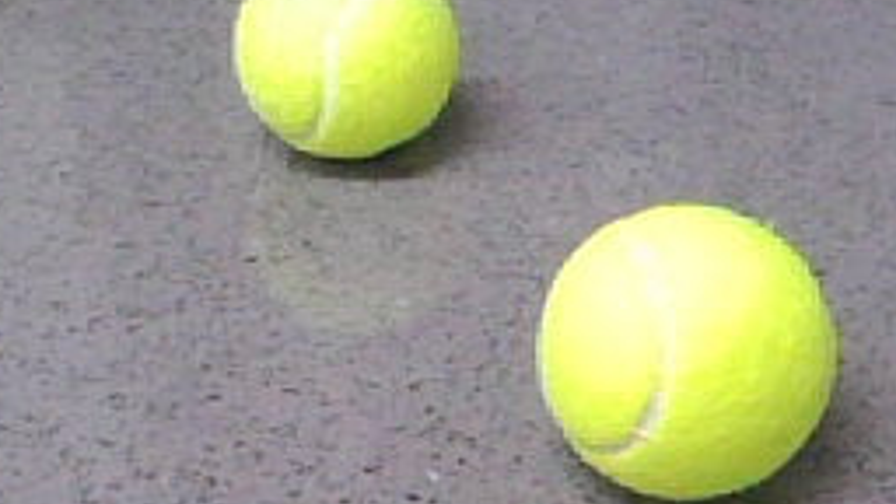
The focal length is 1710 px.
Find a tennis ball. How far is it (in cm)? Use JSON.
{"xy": [684, 344], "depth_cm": 36.3}
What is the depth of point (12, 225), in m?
0.508
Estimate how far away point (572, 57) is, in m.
0.616
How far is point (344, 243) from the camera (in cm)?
50.0
